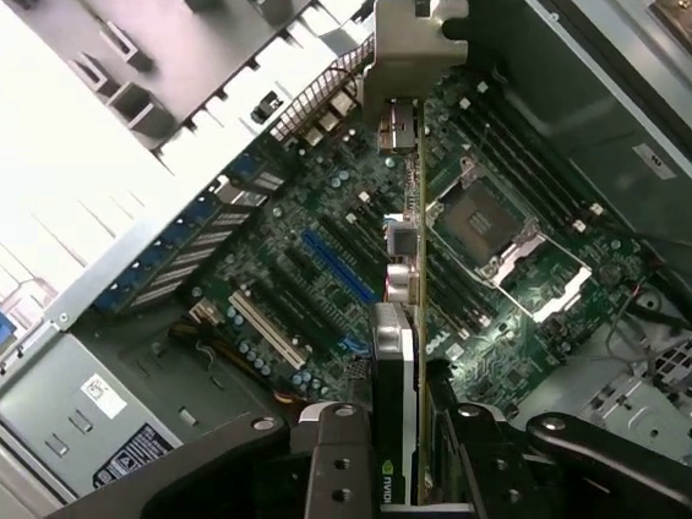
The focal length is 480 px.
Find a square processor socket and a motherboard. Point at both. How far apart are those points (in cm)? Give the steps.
Square processor socket: at (484, 225), depth ~ 42.3 cm
Motherboard: at (527, 274), depth ~ 42.6 cm
Gap in the image plane ~ 5.8 cm
Depth gap = 42.6 - 42.3 = 0.3 cm
Straight-line distance = sqrt(gap in the image plane**2 + depth gap**2) = sqrt(5.8**2 + 0.3**2) = 5.8 cm
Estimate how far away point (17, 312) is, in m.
0.294
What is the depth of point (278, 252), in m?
0.424
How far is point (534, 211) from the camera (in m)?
0.424
